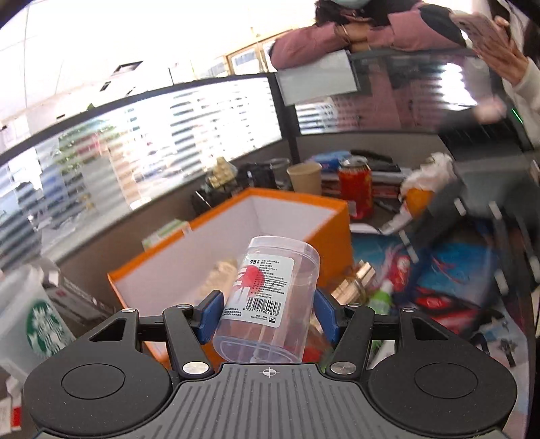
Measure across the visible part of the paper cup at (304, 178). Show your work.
Physical span ≈ 6.8 cm
Endpoints: (290, 178), (321, 178)
Apparent span = 321 - 290 = 31 px
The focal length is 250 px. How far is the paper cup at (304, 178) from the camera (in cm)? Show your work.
Distance = focal length · physical span / apparent span = 250 · 6.8 / 31 = 54.8 cm
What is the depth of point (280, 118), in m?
0.72
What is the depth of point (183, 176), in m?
0.51
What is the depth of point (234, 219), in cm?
43.3
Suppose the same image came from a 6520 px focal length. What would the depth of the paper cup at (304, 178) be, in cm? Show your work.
Distance = focal length · physical span / apparent span = 6520 · 6.8 / 31 = 1430.2 cm
